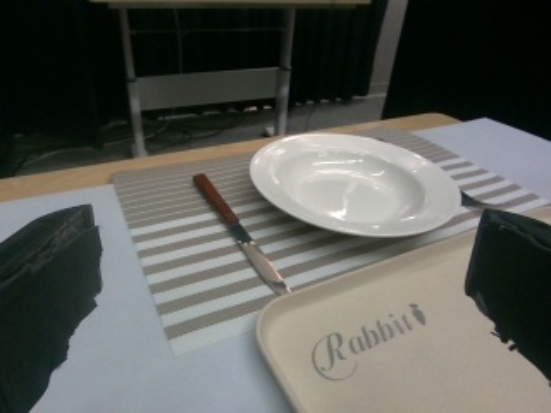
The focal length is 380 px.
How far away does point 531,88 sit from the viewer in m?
1.06

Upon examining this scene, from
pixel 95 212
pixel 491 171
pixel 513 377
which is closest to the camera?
pixel 513 377

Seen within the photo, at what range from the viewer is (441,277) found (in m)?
0.32

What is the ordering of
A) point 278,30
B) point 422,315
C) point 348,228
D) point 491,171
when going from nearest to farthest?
1. point 422,315
2. point 348,228
3. point 491,171
4. point 278,30

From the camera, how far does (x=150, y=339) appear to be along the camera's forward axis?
0.25 meters

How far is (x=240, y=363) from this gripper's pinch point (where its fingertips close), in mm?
161

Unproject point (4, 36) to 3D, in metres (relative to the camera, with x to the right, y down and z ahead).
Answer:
(-1.115, -0.697, 1.445)

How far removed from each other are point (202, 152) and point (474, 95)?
106.3 cm

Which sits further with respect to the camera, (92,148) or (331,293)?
(92,148)

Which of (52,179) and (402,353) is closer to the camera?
(402,353)

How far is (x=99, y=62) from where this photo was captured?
1.79 m

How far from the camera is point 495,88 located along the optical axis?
117.3 centimetres

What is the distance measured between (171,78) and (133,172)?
1.39m

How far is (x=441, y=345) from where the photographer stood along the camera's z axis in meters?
0.27

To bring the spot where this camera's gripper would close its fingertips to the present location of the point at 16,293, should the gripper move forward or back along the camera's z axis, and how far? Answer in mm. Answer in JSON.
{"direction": "back", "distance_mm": 57}

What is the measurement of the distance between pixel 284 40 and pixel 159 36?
611mm

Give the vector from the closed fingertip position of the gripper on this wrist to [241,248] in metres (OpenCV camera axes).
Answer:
(-0.032, 0.030, 0.218)

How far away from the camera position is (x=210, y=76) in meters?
1.77

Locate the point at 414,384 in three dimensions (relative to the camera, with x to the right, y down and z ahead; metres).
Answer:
(0.086, 0.111, 0.239)

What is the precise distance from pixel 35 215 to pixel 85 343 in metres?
0.18

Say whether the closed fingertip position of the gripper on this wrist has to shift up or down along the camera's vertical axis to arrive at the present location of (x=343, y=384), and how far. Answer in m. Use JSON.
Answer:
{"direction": "down", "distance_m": 0.102}

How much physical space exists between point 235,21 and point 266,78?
0.35 metres

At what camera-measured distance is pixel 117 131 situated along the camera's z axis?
2011 millimetres

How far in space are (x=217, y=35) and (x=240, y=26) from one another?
13.1 centimetres

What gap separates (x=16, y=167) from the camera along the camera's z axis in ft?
5.34

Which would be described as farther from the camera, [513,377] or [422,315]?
[422,315]

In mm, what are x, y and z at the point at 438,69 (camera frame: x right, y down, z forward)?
(574, -487, 1371)
